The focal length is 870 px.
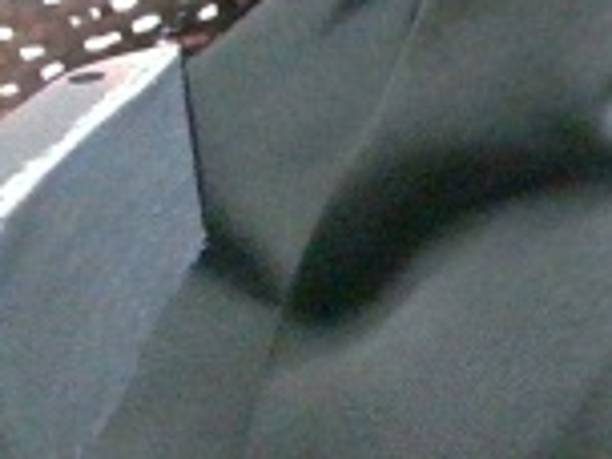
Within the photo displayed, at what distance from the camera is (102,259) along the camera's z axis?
0.283 ft

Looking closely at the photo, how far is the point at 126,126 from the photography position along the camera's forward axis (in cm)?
8.9

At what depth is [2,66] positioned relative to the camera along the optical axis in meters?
0.187

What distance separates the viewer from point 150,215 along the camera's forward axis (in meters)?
0.095

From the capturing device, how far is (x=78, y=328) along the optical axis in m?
0.083

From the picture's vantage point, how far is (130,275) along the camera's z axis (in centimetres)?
9.1

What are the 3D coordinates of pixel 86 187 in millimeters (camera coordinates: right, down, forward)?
(-18, -4, 82)

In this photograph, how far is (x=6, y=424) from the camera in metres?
0.074

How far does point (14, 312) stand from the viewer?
74mm

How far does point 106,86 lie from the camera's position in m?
0.091
